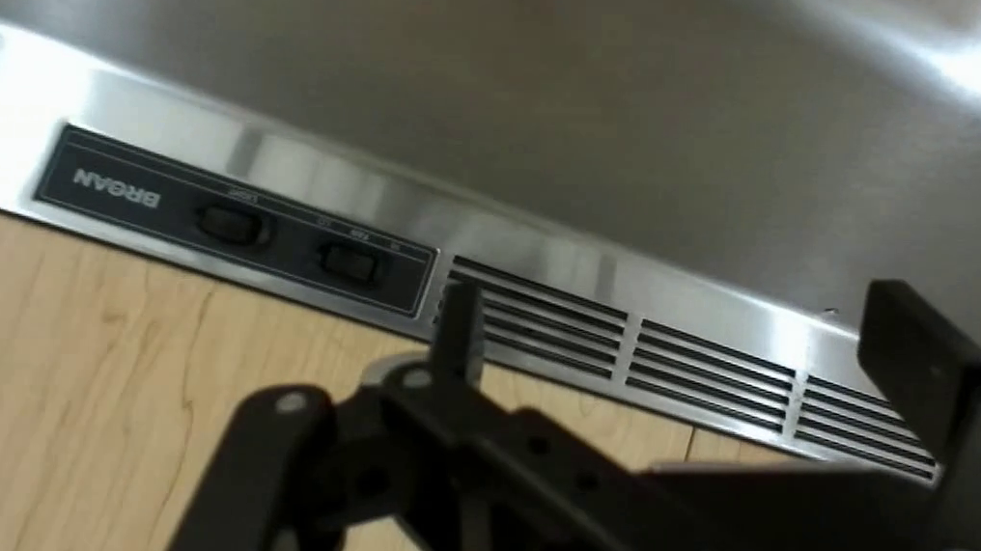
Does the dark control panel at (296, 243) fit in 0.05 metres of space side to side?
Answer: yep
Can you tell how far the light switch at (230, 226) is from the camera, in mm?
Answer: approximately 276 millimetres
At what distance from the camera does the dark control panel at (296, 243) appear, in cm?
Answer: approximately 28.4 centimetres
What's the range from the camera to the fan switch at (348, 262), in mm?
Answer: approximately 285 millimetres
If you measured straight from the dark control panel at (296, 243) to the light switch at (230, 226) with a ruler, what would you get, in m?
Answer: approximately 0.025 metres
